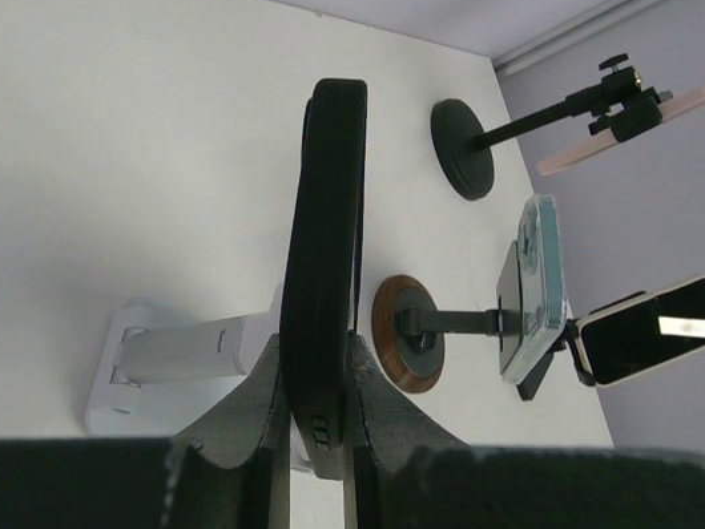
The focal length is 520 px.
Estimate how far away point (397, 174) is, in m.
0.460
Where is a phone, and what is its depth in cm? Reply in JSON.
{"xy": [648, 330], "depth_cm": 51.9}
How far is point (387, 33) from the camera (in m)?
0.509
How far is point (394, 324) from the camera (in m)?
0.385
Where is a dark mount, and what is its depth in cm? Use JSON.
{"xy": [462, 141], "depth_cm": 54.5}
